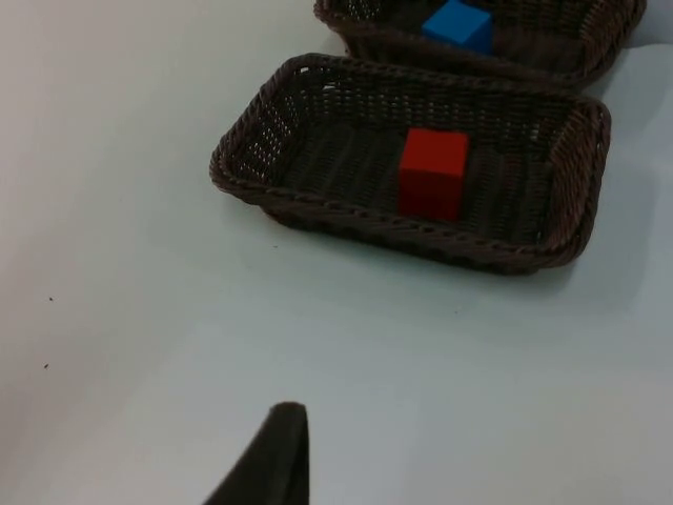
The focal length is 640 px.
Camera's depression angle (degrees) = 48
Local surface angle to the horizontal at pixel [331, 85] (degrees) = 68
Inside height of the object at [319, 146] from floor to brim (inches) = 2.0
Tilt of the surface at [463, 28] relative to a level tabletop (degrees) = 7
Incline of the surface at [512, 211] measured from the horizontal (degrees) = 2
